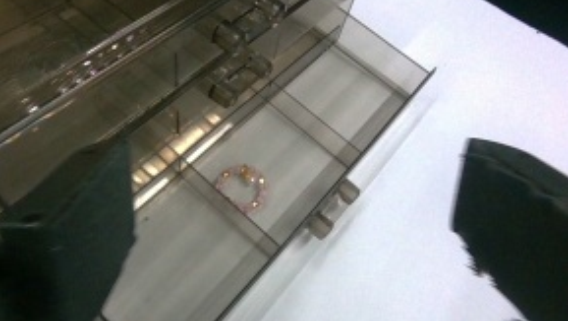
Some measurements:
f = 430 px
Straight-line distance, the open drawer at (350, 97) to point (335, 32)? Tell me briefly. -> Just about 43 millimetres.
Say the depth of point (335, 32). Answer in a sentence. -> Its depth is about 274 millimetres.
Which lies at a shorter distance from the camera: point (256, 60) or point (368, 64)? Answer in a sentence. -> Point (256, 60) is nearer the lens.
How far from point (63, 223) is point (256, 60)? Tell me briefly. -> Estimated: 145 millimetres.
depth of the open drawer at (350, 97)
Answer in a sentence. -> That's 272 millimetres.
